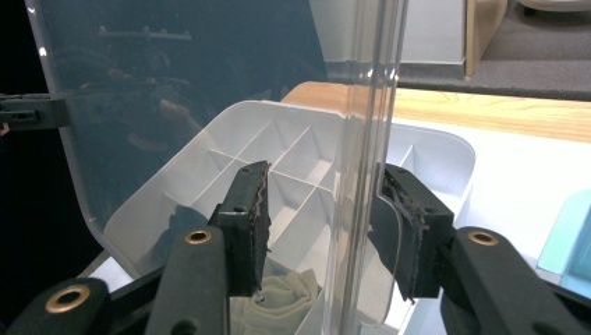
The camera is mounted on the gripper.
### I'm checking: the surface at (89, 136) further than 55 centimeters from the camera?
no

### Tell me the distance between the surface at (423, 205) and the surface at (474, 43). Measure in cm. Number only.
148.5

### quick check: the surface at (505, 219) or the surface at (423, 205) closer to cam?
surface at (423, 205)

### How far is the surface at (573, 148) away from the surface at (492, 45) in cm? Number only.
143.8

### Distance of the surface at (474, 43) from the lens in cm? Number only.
126.1

